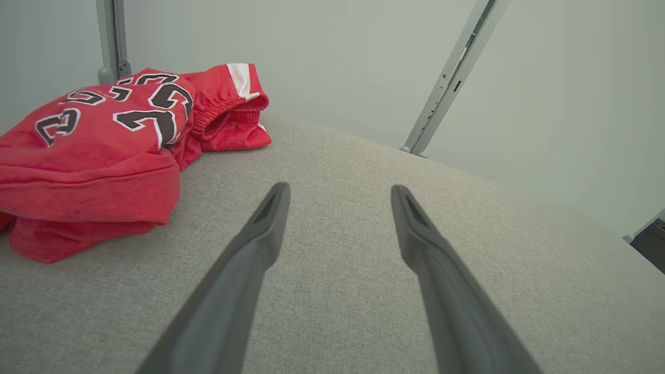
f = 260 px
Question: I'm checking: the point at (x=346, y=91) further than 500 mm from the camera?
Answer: Yep.

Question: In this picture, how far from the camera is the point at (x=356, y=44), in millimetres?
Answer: Approx. 753 mm.

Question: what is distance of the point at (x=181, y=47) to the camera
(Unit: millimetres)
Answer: Approx. 783 mm.

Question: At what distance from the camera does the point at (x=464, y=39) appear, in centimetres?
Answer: Approx. 72.5 cm.

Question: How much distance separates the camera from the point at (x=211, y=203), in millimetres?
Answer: Approx. 254 mm.

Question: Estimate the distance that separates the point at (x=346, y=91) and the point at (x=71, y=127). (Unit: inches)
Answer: Approx. 29.2 in.

